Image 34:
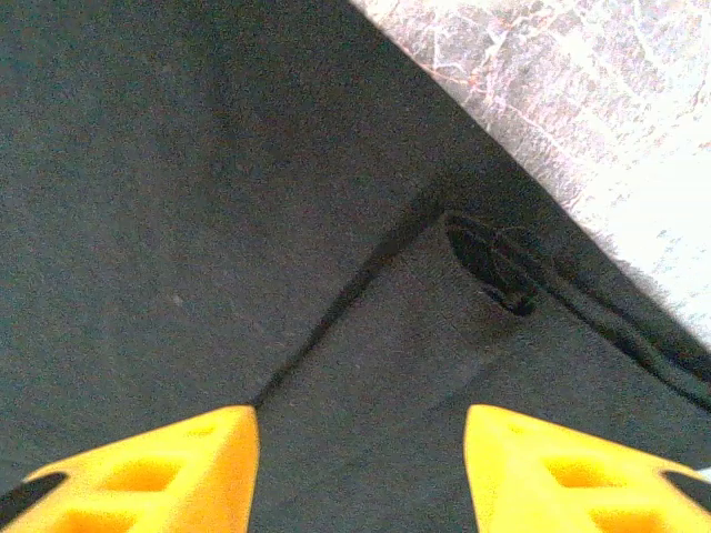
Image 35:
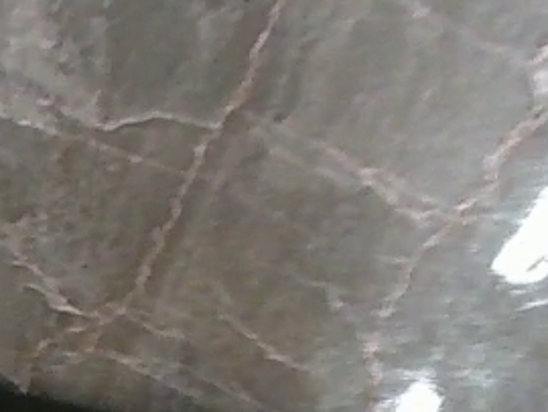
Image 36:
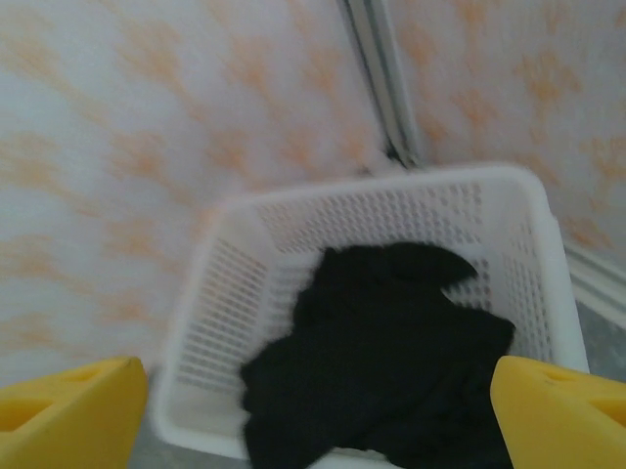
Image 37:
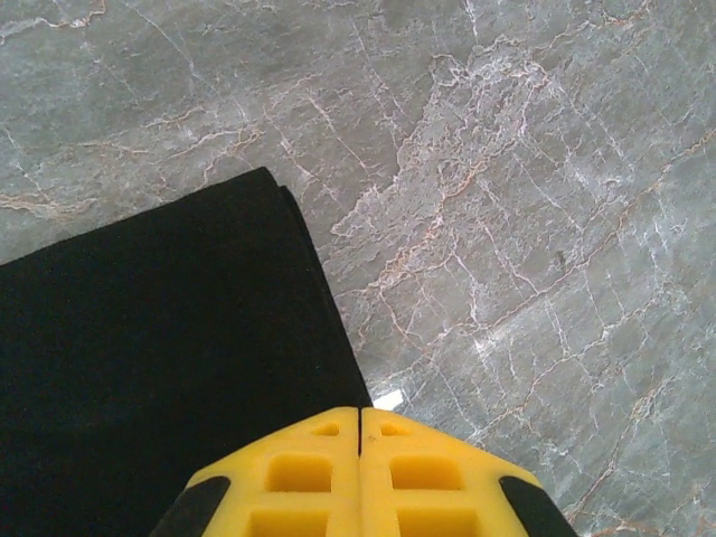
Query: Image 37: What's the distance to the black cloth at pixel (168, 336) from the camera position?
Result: 11.7 cm
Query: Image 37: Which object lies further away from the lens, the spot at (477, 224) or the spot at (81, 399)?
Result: the spot at (477, 224)
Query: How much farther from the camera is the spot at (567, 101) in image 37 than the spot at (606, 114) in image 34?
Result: 6.0 cm
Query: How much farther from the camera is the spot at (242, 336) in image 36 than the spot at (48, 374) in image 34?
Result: 25.9 cm
